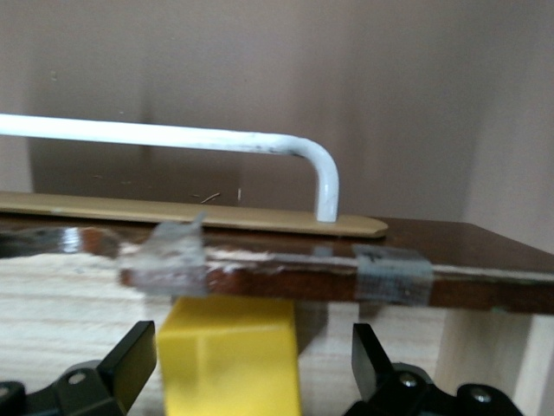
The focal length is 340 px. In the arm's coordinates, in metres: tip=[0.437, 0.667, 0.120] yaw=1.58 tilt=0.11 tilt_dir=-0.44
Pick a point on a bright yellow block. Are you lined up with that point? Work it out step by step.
Bright yellow block: at (228, 348)
Where the gripper would land: (257, 331)
Error right in the image ~ -0.006 m
Error up in the image ~ 0.019 m (as if seen from straight overhead; perspective puts the point's pixel below the landing spot)
Image right, in the arm's axes = (cos(yaw), sin(yaw)) = (cos(1.58), sin(1.58)) = (-0.009, 1.000)
Image up, in the arm's axes = (-sin(yaw), cos(yaw)) = (-1.000, -0.009)
Move = error right * image right + error up * image up = -0.006 * (-0.009, 1.000) + 0.019 * (-1.000, -0.009) = (-0.019, -0.006) m
Target = tip + move = (0.437, 0.667) + (-0.019, -0.006) = (0.418, 0.661) m
Distance to move = sqrt((-0.019)**2 + (-0.006)**2) = 0.01992 m
Lined up (within 0.02 m)? 0.01992 < 0.02, so yes
